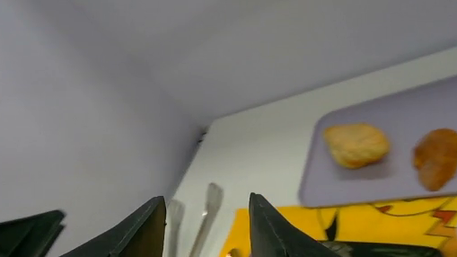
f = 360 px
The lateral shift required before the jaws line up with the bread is 21.0 cm right.
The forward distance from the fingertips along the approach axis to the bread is 27.3 cm.
